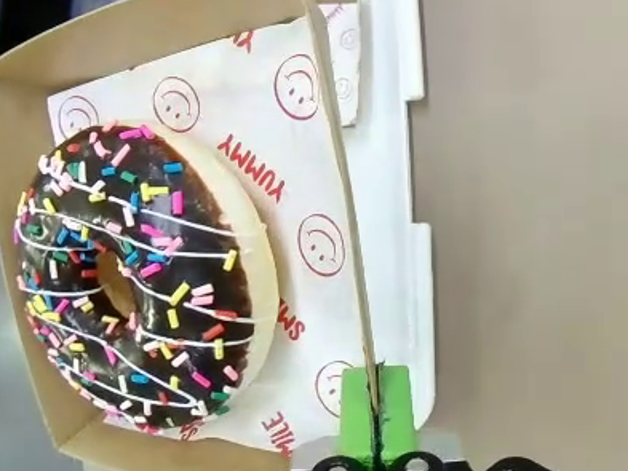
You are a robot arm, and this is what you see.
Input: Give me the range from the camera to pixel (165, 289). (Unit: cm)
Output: Maybe 16.0 centimetres.
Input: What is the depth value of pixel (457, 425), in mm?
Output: The depth is 462 millimetres.
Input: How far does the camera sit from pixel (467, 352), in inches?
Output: About 18.0 inches from the camera.
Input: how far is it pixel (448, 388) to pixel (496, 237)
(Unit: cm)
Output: Straight line: 13.3 centimetres.
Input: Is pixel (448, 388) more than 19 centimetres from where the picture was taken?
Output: Yes
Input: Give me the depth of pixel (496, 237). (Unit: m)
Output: 0.445 metres from the camera.
